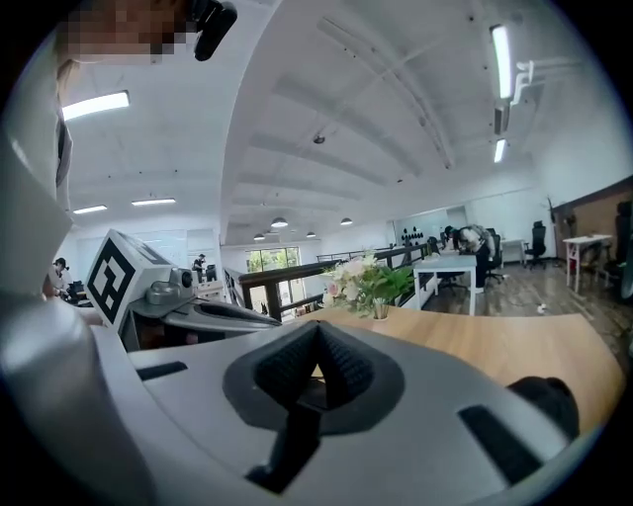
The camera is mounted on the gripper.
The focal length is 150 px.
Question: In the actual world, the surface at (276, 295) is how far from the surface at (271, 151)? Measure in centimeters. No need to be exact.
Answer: 343 cm.

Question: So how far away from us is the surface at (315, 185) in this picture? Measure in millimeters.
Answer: 4724 mm.

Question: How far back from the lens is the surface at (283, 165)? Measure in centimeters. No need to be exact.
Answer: 360 cm.

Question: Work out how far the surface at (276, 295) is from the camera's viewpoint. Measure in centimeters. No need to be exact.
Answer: 84 cm.

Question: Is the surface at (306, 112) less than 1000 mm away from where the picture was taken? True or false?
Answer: False.

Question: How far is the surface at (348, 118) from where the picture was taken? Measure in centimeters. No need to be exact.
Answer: 227 cm.

